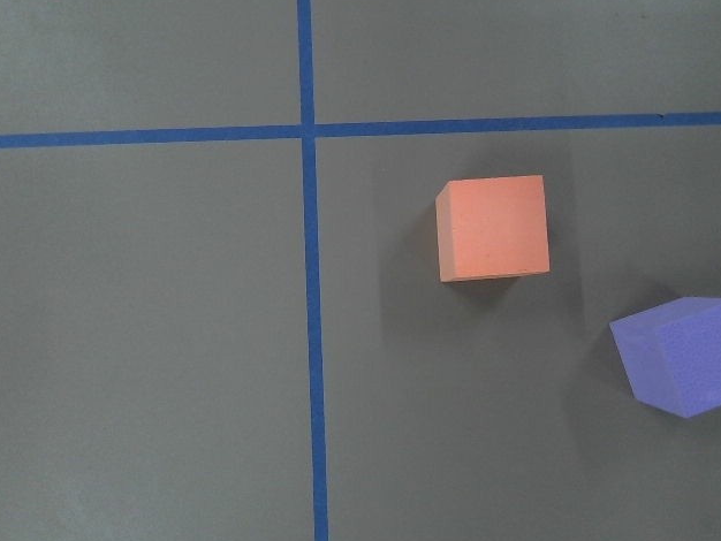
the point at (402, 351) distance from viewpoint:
39.3 centimetres
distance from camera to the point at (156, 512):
38.7 centimetres
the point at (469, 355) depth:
39.4 centimetres
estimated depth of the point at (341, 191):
39.7 centimetres
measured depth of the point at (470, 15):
40.3 centimetres
